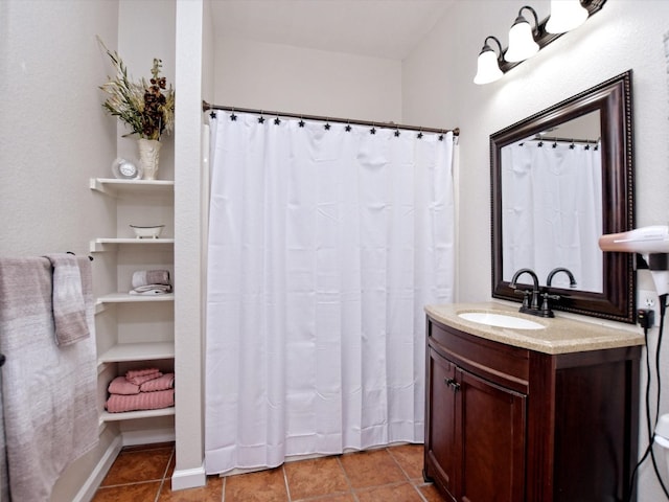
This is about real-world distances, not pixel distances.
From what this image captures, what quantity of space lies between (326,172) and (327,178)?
0.13ft

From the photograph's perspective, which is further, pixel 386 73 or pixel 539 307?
pixel 386 73

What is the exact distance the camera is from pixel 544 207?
1646 millimetres

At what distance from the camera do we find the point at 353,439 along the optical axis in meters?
2.06

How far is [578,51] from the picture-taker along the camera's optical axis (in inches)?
56.7

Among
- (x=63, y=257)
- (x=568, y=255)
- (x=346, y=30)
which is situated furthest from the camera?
(x=346, y=30)

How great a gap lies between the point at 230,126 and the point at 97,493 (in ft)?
6.99

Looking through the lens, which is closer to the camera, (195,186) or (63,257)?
(63,257)

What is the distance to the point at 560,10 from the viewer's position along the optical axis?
1.36 m

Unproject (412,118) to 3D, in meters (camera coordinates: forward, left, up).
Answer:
(2.85, -0.68, 1.16)

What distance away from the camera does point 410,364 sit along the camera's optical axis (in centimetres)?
215

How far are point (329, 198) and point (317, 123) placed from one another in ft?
1.52

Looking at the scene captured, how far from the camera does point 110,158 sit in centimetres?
200

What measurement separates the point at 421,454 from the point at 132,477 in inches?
67.7

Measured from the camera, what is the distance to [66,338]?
1.18m

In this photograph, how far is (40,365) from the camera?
42.7 inches

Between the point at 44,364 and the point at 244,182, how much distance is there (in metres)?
1.21

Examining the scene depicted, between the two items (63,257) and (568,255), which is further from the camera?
(568,255)

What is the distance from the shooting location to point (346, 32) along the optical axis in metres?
2.60

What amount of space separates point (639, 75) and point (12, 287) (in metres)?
2.28

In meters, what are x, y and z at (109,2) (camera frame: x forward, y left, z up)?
(1.96, 1.36, 1.50)

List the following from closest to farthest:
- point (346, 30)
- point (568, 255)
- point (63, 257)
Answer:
point (63, 257)
point (568, 255)
point (346, 30)

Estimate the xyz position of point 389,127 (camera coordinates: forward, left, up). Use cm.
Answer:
(212, -36, 81)
